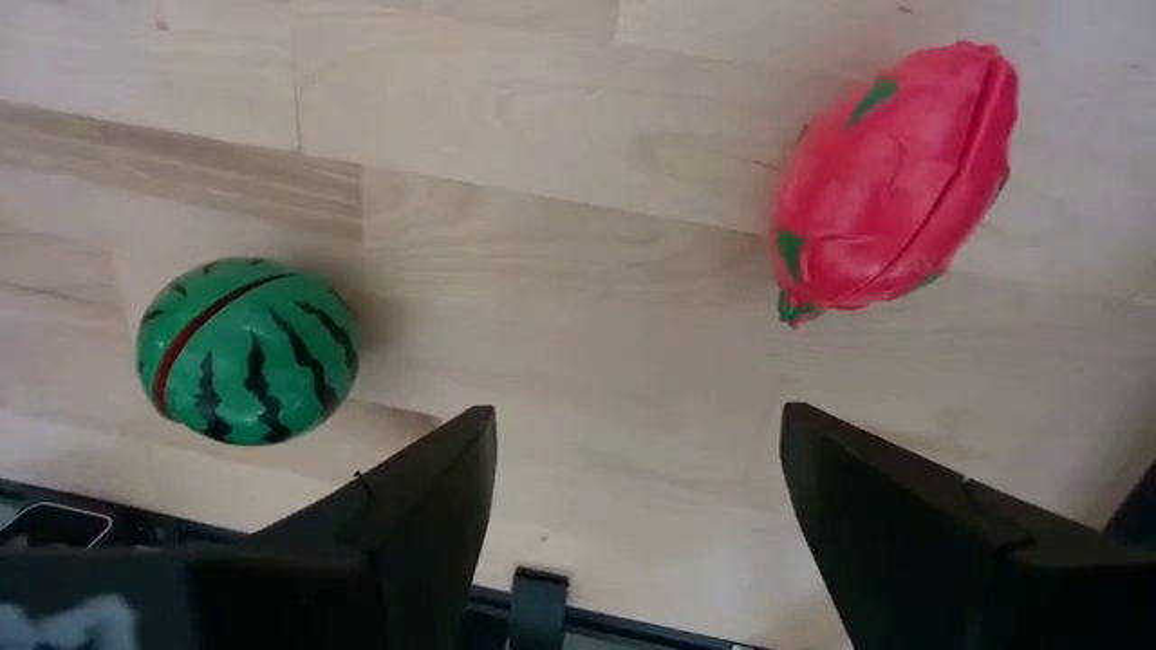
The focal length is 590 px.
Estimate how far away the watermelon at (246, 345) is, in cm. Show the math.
True size ≈ 5.7 cm
Endpoints: (246, 259), (246, 445)
Size in pixels = 445 − 259 = 186 px
Depth = focal length × true size ÷ size in pixels = 590 × 5.7 ÷ 186 = 18.1 cm
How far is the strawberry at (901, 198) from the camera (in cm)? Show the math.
True size ≈ 4.8 cm
Endpoints: (836, 101), (948, 268)
Size in pixels = √((948 − 836)² + (268 − 101)²) = 201 px
Depth = focal length × true size ÷ size in pixels = 590 × 4.8 ÷ 201 = 14.1 cm
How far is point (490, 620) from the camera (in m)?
0.276
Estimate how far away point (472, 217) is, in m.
0.193
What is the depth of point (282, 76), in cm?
18.2
